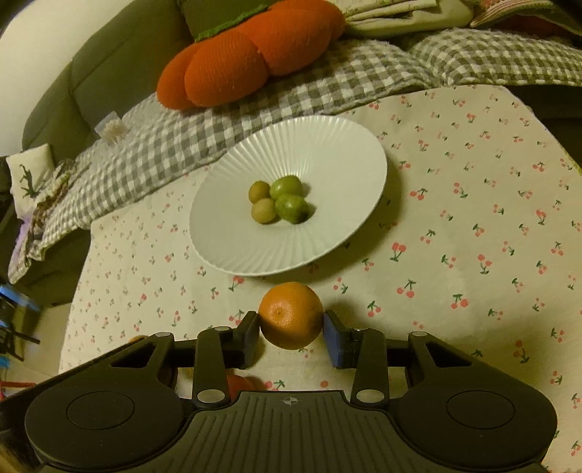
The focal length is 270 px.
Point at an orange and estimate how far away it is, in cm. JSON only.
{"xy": [290, 311], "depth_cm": 13.4}
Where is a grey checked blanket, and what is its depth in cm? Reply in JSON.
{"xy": [166, 143], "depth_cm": 41.3}
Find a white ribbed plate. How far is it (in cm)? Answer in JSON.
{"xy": [332, 153], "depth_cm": 29.0}
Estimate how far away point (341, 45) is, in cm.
39.7
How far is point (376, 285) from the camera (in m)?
0.21
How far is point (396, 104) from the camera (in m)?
0.30
